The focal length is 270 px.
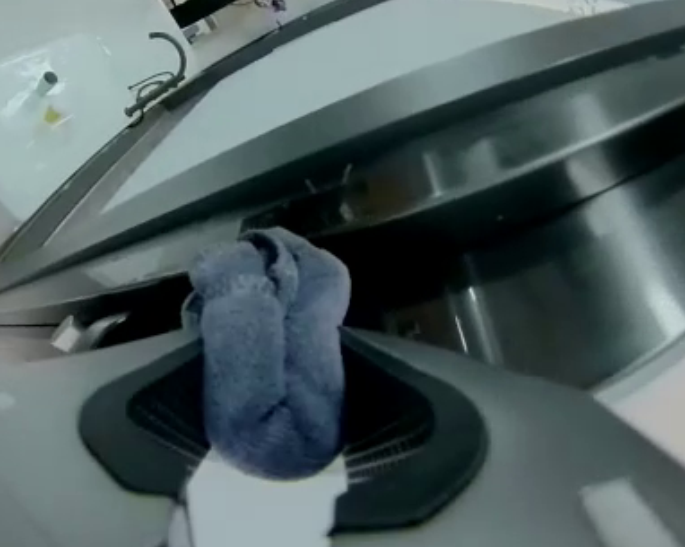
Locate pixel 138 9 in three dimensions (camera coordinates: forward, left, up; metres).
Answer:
(0.751, 1.089, 1.410)

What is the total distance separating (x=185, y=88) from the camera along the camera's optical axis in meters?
1.29

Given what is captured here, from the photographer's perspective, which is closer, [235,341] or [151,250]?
[235,341]

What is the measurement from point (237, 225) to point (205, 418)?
0.10 meters

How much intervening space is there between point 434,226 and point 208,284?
9.1cm

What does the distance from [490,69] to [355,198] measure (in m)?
0.11

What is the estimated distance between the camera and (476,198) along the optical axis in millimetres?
105

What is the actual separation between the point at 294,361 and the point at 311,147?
0.360ft

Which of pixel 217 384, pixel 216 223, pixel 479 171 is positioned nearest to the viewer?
pixel 217 384

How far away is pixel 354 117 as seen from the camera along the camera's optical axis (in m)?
0.14

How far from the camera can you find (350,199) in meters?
0.12

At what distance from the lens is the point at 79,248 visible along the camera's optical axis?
7.19 inches

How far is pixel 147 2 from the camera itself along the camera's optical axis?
76.4 centimetres

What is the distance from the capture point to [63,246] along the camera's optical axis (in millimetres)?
201

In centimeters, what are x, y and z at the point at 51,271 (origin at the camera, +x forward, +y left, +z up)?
(19.6, 30.5, -2.2)

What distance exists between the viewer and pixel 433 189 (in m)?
0.11

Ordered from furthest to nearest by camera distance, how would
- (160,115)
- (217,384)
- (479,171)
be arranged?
1. (160,115)
2. (479,171)
3. (217,384)

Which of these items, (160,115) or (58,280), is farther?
(160,115)

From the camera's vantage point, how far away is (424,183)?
4.46 inches

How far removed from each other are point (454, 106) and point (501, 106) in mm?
25

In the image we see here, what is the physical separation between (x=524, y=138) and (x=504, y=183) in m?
0.03

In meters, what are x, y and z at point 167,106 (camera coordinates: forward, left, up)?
(1.355, 1.181, 1.099)

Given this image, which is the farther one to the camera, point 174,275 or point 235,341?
point 174,275
